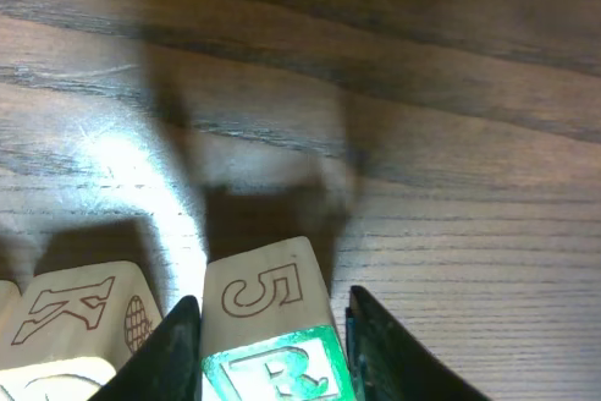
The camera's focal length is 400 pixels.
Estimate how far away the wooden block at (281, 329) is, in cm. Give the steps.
Actual size ≈ 2.9 cm
Opposite edges: (201, 351), (331, 316)
Size in pixels = √((331 − 201)² + (351 − 316)²) = 135 px
Distance from the camera = focal length × actual size ÷ size in pixels = 400 × 2.9 ÷ 135 = 8.6 cm
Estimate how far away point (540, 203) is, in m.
0.109
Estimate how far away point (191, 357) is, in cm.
8.0
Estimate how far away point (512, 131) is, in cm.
9.7
